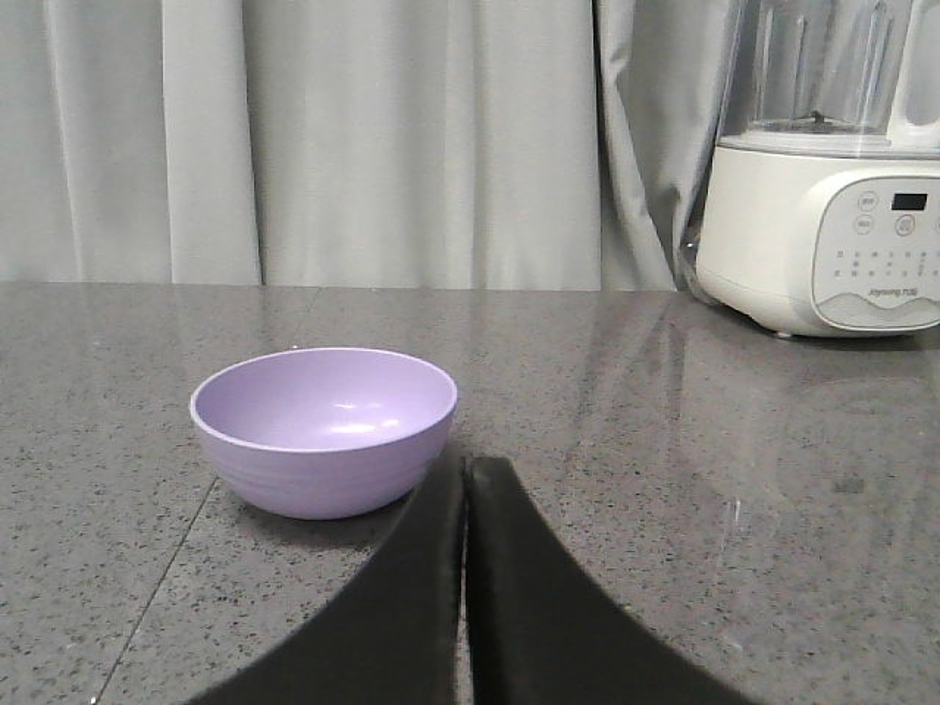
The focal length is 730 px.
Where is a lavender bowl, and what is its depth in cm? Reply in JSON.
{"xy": [320, 432], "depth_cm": 42.9}
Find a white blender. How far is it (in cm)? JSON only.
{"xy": [820, 234], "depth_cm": 61.7}
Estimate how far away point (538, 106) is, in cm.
78.5
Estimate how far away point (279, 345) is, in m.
0.626
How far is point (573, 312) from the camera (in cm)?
76.0
